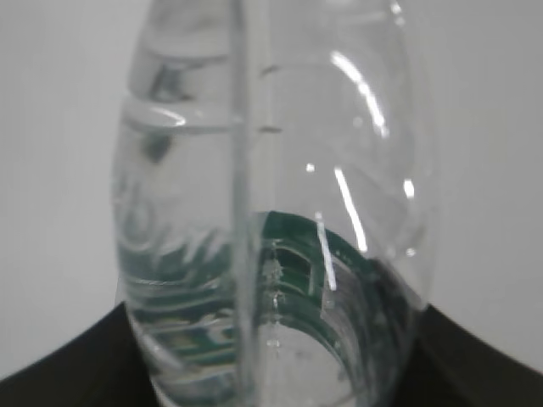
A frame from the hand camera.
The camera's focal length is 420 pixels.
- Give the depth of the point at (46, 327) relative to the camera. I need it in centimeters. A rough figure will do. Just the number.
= 34
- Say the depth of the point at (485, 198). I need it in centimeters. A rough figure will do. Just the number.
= 29
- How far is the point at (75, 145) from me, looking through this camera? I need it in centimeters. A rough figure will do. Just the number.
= 36
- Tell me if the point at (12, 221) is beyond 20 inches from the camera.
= no
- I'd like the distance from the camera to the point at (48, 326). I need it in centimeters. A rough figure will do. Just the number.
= 34
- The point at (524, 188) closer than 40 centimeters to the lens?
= yes
